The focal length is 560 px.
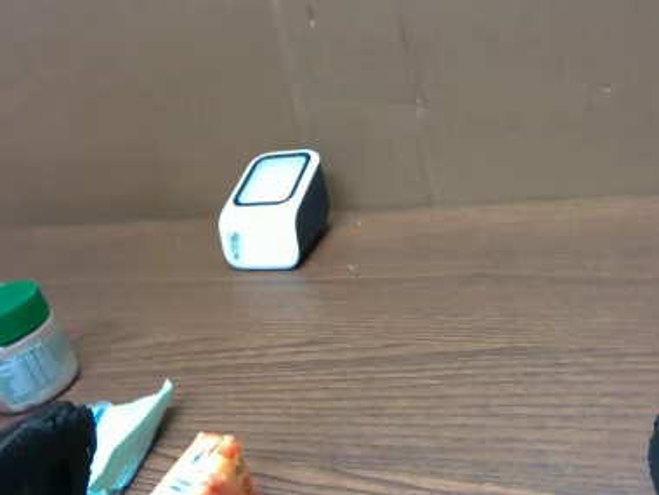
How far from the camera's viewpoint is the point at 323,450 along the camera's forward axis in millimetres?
350

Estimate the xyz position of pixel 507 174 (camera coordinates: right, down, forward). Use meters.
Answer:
(0.194, -0.079, 0.595)

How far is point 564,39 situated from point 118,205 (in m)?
0.642

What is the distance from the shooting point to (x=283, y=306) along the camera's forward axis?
518 mm

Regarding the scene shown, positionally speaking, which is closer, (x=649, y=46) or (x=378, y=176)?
(x=649, y=46)

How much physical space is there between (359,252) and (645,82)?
0.322 meters

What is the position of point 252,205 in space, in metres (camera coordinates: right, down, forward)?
(-0.077, -0.043, 0.585)

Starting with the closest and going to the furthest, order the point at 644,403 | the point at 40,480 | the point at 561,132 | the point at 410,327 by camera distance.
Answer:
the point at 40,480 → the point at 644,403 → the point at 410,327 → the point at 561,132

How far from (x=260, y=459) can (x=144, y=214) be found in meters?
0.556

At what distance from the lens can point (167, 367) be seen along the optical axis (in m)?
0.475

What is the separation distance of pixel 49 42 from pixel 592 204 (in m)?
0.701

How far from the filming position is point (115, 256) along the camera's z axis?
0.724 m

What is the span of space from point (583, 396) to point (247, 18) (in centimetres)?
51.7

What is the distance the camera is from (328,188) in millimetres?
693

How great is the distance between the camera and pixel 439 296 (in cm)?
47.2

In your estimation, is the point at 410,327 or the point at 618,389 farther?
the point at 410,327

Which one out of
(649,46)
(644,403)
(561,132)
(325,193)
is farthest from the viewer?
(325,193)

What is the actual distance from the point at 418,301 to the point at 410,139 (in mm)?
222

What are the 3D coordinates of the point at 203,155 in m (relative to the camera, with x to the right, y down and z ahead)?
(-0.161, -0.120, 0.744)

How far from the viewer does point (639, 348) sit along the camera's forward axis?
358mm

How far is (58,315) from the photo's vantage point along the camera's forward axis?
0.606 m

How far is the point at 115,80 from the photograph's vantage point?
0.743 meters

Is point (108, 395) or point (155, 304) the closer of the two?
point (108, 395)
